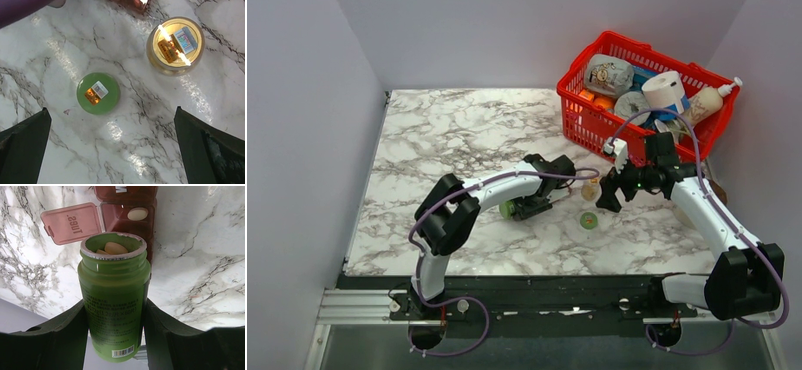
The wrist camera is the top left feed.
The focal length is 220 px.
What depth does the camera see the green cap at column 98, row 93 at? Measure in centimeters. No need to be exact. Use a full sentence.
The camera sees the green cap at column 98, row 93 at a depth of 26 cm.
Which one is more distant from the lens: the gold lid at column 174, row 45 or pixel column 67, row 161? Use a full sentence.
Looking at the gold lid at column 174, row 45 and pixel column 67, row 161, the one further back is pixel column 67, row 161.
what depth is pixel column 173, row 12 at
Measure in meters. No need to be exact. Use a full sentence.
The distance from the camera to pixel column 173, row 12 is 0.25 m.
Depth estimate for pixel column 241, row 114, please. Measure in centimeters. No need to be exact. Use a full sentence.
From where the picture was taken, pixel column 241, row 114 is about 25 cm away.
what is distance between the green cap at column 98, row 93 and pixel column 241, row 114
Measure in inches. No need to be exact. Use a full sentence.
Between the green cap at column 98, row 93 and pixel column 241, row 114, the distance is 6 in.
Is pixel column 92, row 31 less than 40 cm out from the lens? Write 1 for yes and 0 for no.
1
